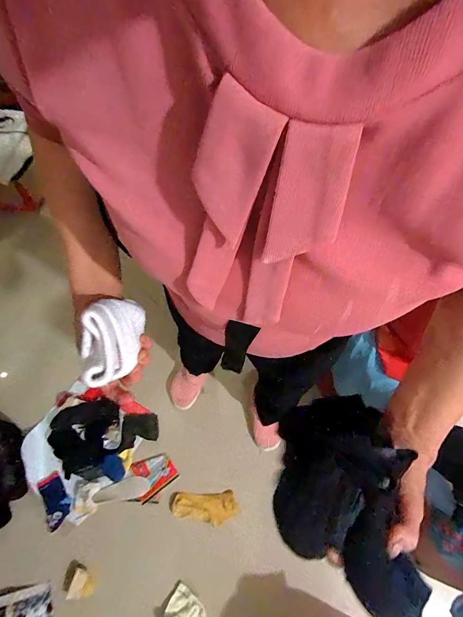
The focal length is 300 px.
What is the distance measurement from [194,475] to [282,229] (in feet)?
3.670

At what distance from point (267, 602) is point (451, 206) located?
1246mm

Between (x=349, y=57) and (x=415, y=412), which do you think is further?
(x=415, y=412)

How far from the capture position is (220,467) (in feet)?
3.602

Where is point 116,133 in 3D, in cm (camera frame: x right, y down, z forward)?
(-6.6, -10.2, 17.7)

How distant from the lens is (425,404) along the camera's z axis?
0.335m

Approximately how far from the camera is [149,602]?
89.9cm

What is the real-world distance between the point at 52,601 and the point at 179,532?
39.0 centimetres

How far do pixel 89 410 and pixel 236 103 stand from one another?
4.113 feet

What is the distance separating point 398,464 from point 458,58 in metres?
0.316

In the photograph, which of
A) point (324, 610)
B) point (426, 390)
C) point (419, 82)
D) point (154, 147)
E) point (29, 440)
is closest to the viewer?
point (419, 82)

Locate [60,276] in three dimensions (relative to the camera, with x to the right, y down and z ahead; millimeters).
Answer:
(-712, -131, 1270)

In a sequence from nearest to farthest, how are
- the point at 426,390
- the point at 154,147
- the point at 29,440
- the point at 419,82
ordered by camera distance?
the point at 419,82
the point at 154,147
the point at 426,390
the point at 29,440

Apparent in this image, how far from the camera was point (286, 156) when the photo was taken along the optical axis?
0.138 meters

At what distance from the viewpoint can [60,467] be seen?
107.4cm

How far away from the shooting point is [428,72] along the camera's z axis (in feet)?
0.361

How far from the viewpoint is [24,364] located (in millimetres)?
1216

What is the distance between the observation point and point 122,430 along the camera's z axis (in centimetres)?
112.2

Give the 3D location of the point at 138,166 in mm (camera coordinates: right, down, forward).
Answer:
(-58, -89, 190)

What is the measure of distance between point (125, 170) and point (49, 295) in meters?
1.277

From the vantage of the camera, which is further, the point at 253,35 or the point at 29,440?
the point at 29,440

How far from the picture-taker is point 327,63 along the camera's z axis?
4.59 inches

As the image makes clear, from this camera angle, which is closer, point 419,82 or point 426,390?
point 419,82
